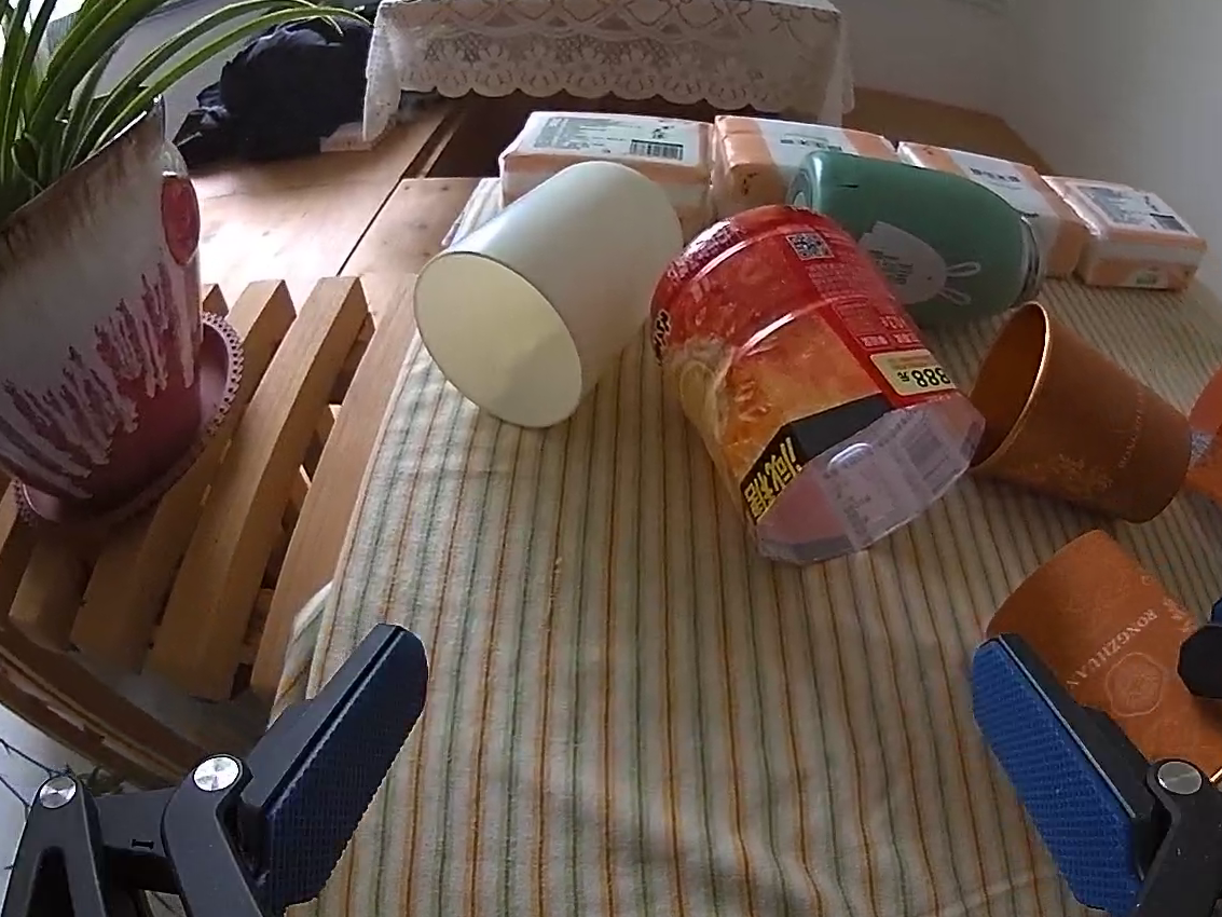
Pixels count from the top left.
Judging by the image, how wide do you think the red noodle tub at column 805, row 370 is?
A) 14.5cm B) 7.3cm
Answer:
B
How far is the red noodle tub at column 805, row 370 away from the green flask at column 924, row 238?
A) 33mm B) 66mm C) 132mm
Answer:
C
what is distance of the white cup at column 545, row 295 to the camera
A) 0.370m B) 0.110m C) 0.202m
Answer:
C
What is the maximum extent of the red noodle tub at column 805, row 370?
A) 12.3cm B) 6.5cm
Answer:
A
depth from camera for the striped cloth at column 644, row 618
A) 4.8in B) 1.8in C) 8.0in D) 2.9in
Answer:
C
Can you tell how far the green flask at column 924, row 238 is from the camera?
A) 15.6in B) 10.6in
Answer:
B
